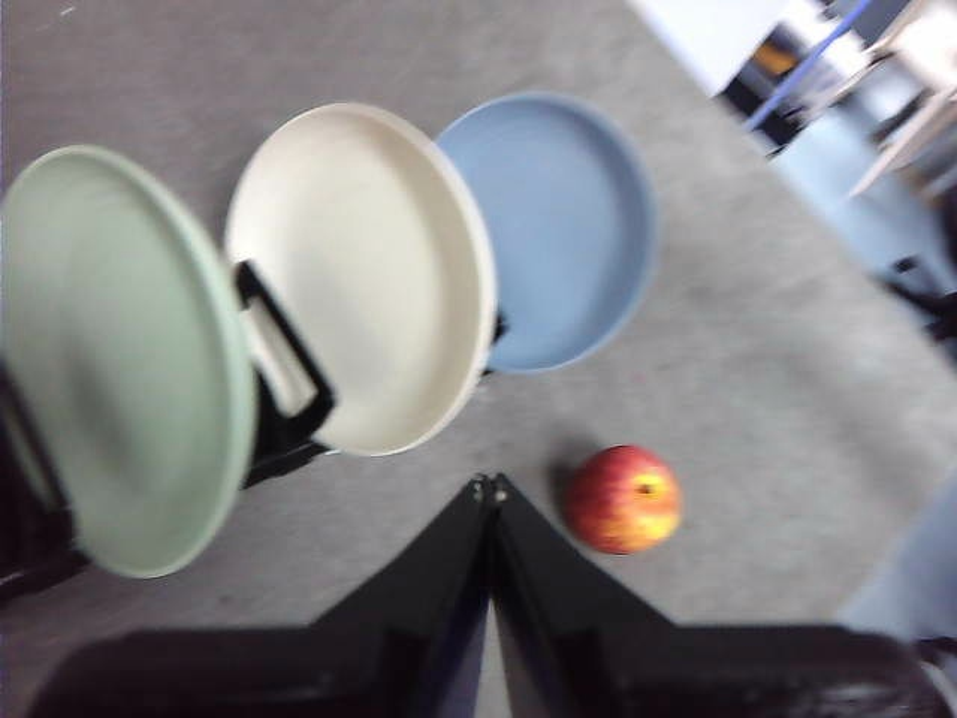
Q1. To get to the apple, what vertical direction in the photo does the blue plate @ (557, 180) need to move in?
A1. down

Q2. If we drive the gripper forward 160 millimetres, do the fingertips stop short of the point where they'd be even with the apple? Answer yes or no.
A2. yes

Q3. Looking at the picture, would you say the green plate @ (124, 347) is left or right of the apple?
A3. left

Q4. gripper goes 90 millimetres forward, fingertips short of the green plate @ (124, 347)? Answer yes or no.
A4. yes

Q5. To land on the apple, should the green plate @ (124, 347) move up or down on screen?
A5. down

